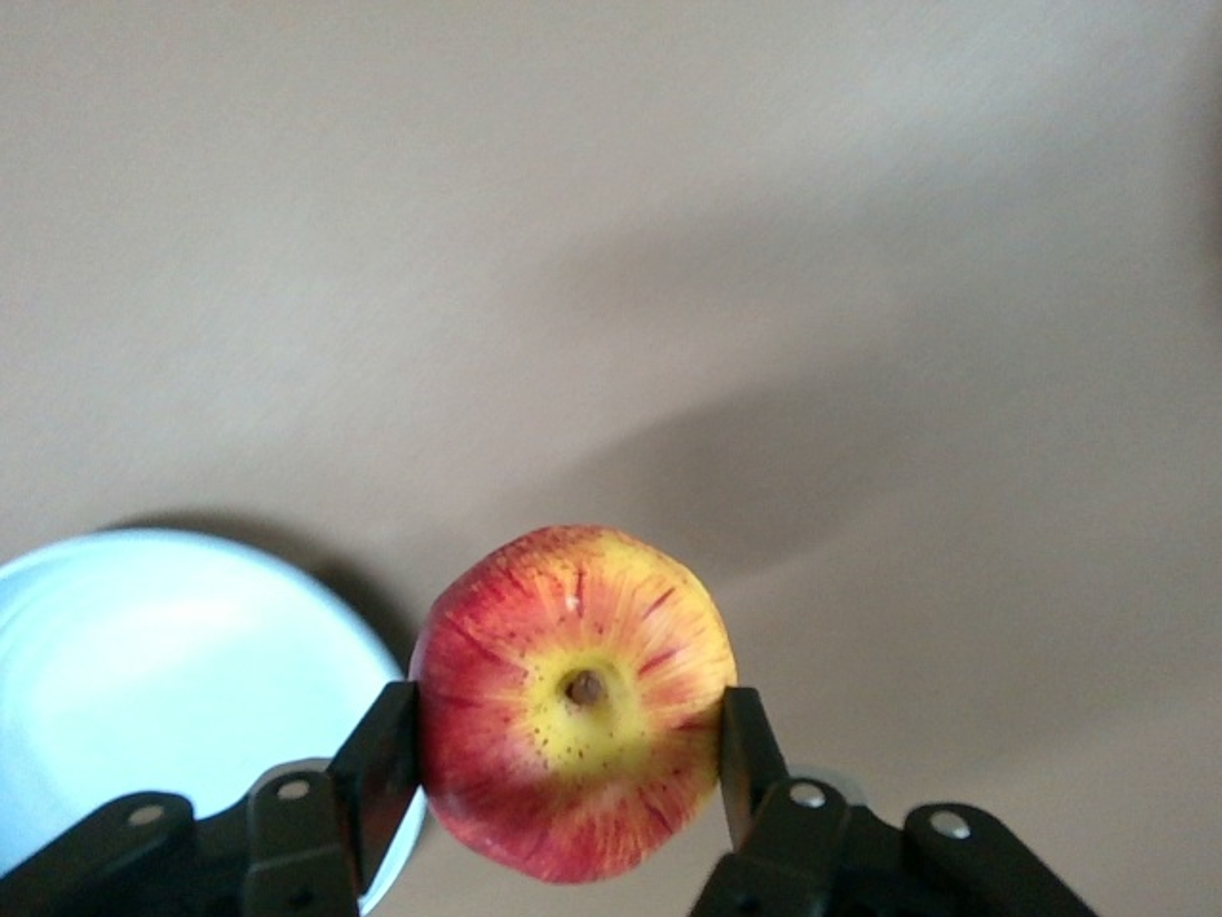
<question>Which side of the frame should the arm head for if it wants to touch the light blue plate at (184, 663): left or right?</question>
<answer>Left.</answer>
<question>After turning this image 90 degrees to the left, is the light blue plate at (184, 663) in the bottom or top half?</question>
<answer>Bottom.</answer>
